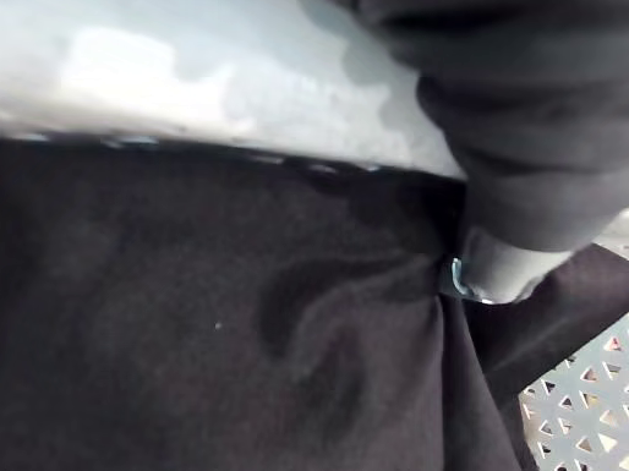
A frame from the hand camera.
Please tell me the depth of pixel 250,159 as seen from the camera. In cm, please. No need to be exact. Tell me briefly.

The z-distance from the camera to pixel 250,159 is 9 cm.

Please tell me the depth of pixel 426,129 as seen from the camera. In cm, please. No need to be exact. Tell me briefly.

The z-distance from the camera to pixel 426,129 is 8 cm.

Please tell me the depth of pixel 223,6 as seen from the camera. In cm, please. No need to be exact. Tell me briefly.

The z-distance from the camera to pixel 223,6 is 7 cm.

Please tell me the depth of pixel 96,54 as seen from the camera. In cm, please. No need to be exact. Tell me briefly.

The z-distance from the camera to pixel 96,54 is 6 cm.

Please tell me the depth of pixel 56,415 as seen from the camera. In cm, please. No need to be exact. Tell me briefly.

The z-distance from the camera to pixel 56,415 is 9 cm.

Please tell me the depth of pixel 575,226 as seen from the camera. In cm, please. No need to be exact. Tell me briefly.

The z-distance from the camera to pixel 575,226 is 8 cm.

